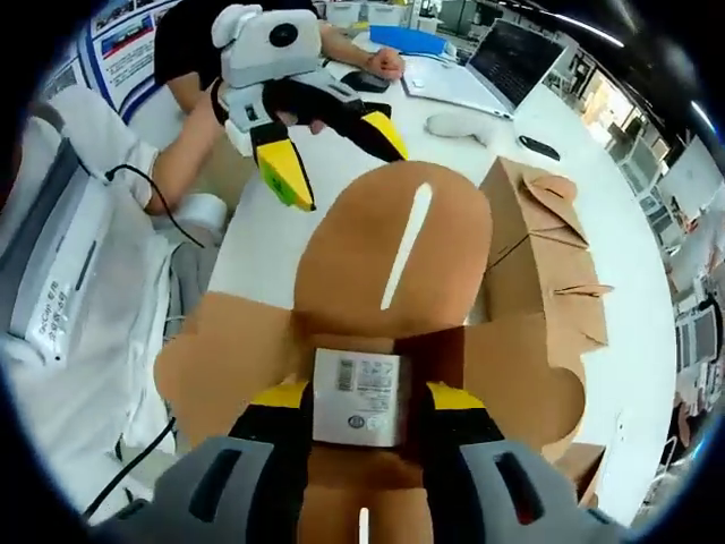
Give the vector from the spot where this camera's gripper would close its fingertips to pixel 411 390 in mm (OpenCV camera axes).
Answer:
(25, 39, 46)

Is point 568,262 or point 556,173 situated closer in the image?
point 568,262

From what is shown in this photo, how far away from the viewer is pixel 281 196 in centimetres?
12.7

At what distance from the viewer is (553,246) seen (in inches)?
5.90

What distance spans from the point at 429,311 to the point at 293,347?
83 mm

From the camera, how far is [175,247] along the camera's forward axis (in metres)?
0.311

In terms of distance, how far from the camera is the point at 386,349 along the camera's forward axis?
193 millimetres

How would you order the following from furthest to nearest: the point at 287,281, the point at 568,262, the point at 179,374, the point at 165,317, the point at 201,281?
1. the point at 201,281
2. the point at 165,317
3. the point at 287,281
4. the point at 568,262
5. the point at 179,374

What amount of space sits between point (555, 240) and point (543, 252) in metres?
0.024

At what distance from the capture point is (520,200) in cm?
16.6

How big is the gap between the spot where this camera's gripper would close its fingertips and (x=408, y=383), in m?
0.062

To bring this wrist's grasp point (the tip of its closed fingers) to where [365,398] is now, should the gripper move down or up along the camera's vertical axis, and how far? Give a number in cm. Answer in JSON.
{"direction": "down", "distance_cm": 4.1}

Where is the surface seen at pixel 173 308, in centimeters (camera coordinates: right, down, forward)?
(-29.0, 5.3, 27.0)

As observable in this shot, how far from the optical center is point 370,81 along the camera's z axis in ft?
1.179

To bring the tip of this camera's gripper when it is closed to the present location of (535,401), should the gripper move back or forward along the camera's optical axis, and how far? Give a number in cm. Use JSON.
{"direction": "back", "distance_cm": 4.6}

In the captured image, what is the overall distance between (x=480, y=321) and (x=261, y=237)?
235 mm

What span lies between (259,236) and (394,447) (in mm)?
234

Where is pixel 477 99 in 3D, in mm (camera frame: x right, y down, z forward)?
(249, -393, 389)

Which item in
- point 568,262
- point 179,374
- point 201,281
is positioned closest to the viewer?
point 179,374

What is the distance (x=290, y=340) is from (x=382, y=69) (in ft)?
1.737

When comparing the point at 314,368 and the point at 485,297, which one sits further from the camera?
the point at 485,297

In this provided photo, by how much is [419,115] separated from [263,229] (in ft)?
1.070

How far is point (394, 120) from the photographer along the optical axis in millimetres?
328

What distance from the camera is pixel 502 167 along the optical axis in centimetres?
18.7

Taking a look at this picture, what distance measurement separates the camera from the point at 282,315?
0.119 metres

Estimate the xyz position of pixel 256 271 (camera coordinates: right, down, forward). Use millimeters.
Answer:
(-107, -2, 214)
